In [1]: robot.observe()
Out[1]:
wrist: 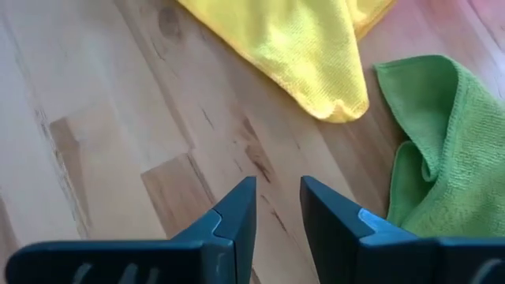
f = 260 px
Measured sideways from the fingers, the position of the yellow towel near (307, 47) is 27 mm to the right.
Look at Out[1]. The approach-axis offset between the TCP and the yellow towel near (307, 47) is 104 mm.
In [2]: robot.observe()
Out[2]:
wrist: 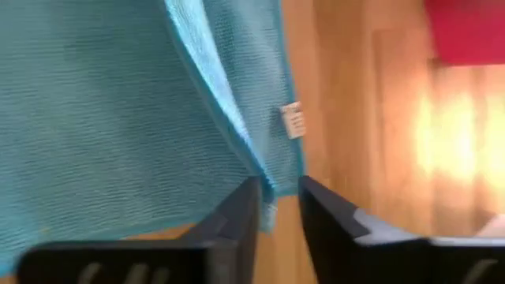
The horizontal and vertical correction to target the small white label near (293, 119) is 15 mm to the right and 11 mm up.
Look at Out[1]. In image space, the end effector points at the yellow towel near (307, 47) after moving up.
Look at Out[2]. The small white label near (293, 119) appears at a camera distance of 167 mm.
